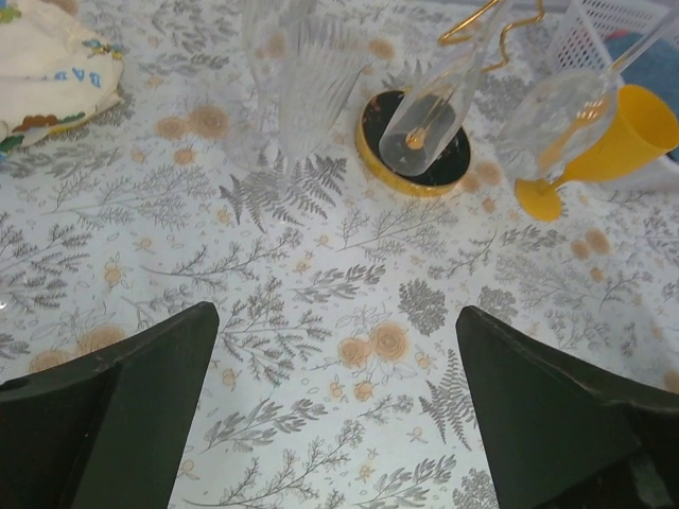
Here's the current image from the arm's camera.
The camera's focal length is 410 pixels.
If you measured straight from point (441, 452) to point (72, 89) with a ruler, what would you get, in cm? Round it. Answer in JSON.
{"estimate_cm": 49}
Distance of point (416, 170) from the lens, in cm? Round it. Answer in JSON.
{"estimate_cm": 47}
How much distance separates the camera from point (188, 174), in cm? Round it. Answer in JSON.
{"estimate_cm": 43}
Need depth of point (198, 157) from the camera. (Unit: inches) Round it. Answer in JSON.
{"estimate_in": 17}
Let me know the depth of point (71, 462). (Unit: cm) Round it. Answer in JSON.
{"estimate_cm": 7}
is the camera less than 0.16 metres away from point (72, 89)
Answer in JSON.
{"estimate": false}
